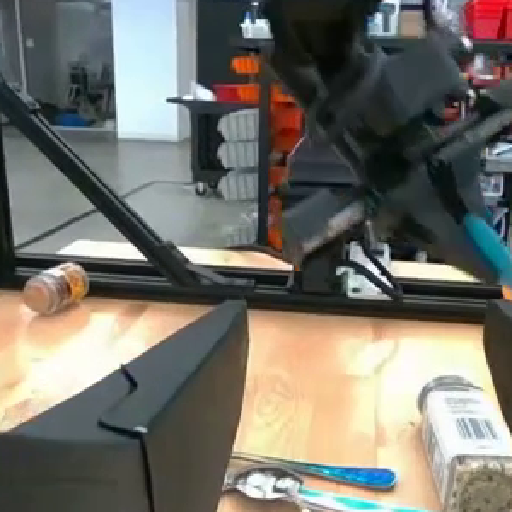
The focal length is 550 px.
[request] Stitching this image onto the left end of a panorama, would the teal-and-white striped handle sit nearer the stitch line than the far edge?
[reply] yes
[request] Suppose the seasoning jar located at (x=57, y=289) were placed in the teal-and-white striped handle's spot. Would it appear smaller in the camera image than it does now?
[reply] no
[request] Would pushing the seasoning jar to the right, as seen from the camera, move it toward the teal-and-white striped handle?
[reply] yes
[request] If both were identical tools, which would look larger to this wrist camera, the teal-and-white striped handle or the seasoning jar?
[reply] the teal-and-white striped handle
